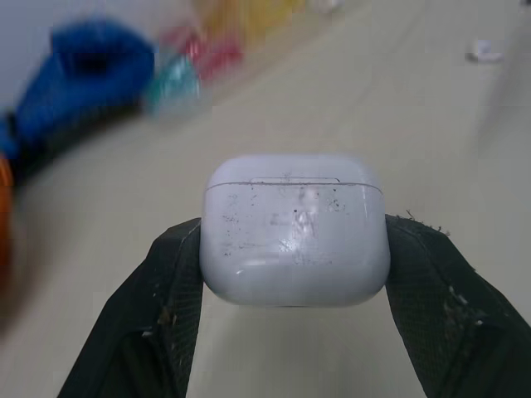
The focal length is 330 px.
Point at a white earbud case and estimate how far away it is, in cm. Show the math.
Pixel: (296, 231)
Endpoints: (201, 230), (386, 230)
Size in the image = 386 − 201 = 185 px
Real size ≈ 4.9 cm
Depth = focal length × real size ÷ size in the image = 330 × 4.9 ÷ 185 = 8.7 cm
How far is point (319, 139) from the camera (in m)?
0.29
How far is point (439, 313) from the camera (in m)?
0.07
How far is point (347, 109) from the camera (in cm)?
31.3
